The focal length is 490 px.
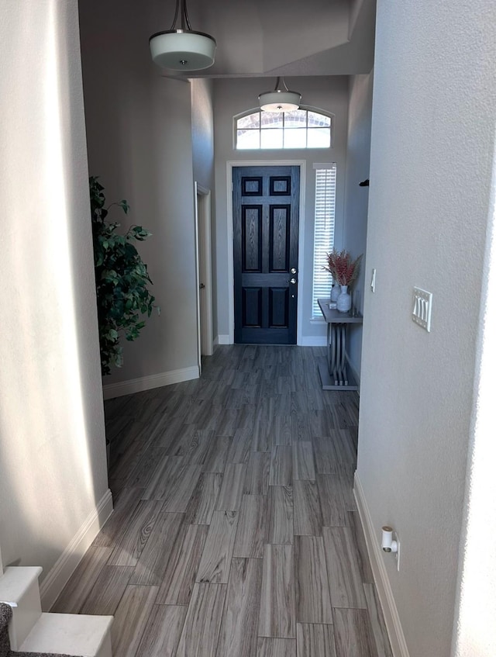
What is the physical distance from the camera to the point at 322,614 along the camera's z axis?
1.86m

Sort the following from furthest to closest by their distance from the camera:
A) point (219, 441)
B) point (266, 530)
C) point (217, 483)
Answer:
point (219, 441) → point (217, 483) → point (266, 530)

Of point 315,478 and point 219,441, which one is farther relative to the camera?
point 219,441

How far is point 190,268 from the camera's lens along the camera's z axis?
4.71 meters

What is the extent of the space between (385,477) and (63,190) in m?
1.75

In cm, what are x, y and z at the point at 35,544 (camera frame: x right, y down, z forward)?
(-78, 79, 181)

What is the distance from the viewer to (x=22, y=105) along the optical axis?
174 cm

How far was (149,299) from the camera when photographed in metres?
3.38

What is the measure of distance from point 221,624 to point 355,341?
3.33 metres

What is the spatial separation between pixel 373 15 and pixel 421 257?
2.33 meters

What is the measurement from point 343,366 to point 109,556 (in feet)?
9.70

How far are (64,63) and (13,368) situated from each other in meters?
1.28

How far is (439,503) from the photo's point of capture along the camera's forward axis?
4.07 ft

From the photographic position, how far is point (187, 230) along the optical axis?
4.62m

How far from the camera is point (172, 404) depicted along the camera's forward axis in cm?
415

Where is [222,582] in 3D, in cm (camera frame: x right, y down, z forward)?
(-11, 105, 203)

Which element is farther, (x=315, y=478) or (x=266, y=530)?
(x=315, y=478)

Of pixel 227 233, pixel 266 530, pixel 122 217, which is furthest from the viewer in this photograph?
pixel 227 233

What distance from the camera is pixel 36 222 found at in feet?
6.01

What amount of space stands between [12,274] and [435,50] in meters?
1.47

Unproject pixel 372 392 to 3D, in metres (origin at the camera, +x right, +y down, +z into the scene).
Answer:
(0.57, 0.29, 2.27)

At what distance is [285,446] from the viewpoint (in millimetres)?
3320

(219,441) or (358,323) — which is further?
(358,323)
